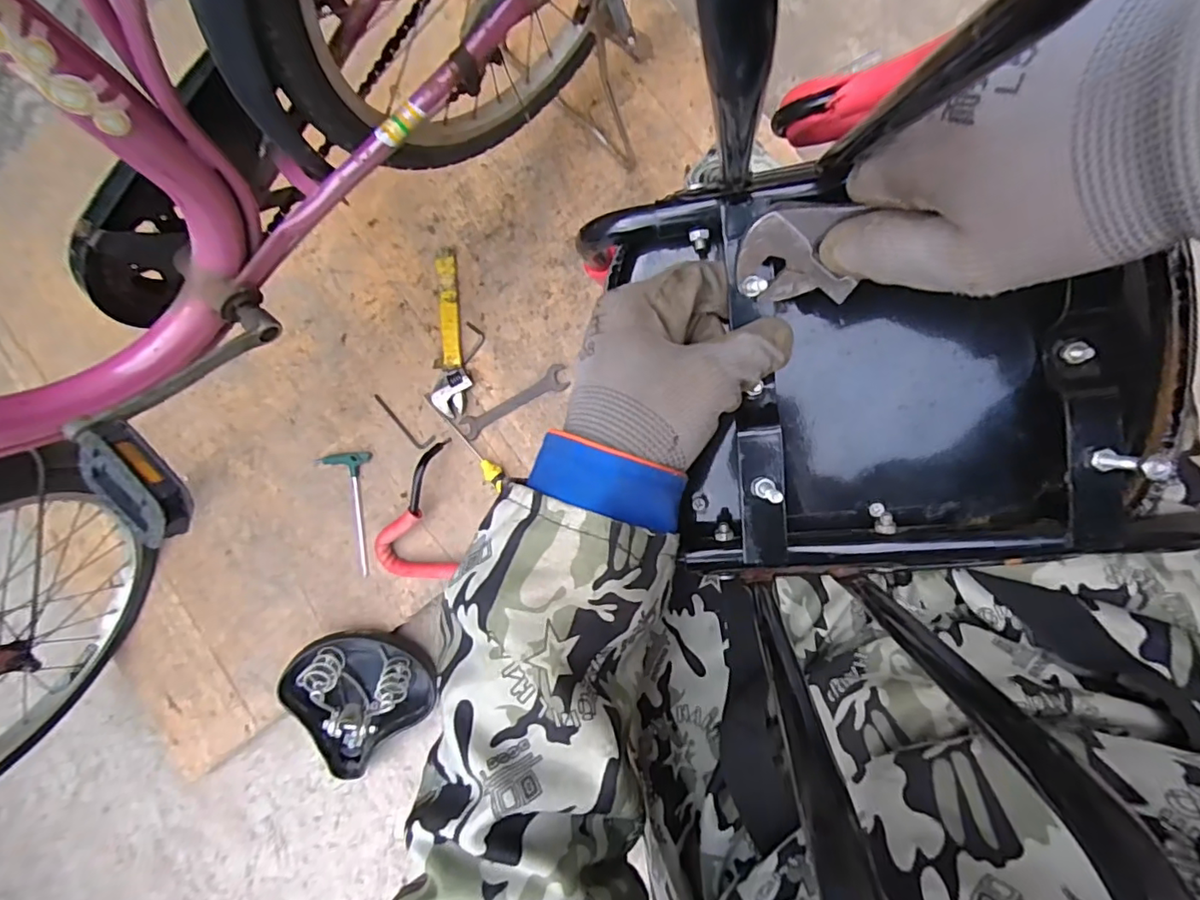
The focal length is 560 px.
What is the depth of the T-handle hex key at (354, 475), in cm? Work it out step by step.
Opposite edges: (367, 450), (363, 576)
True size across the line of sight ≈ 19.0 cm
Size in pixels = √((367 − 363)² + (576 − 450)²) = 126 px
Depth = focal length × true size ÷ size in pixels = 560 × 19.0 ÷ 126 = 84.4 cm
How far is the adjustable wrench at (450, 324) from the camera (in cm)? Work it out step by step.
Opposite edges: (452, 250), (447, 418)
True size across the line of sight ≈ 24.5 cm
Size in pixels = √((452 − 447)² + (418 − 250)²) = 168 px
Depth = focal length × true size ÷ size in pixels = 560 × 24.5 ÷ 168 = 81.7 cm
